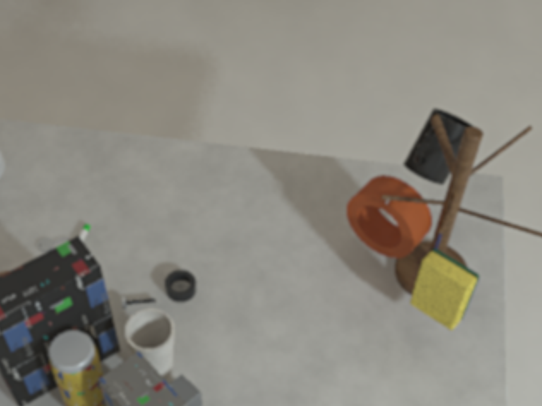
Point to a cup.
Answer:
(153, 334)

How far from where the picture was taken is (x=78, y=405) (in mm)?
1052

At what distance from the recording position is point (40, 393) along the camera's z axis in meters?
1.102

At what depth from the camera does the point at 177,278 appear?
48.73 inches

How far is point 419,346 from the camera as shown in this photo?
1.182m

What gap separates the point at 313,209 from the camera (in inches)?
52.90

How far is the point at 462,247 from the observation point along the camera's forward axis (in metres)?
1.301

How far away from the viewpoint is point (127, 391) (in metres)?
0.951

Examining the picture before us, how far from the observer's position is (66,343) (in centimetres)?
100.4
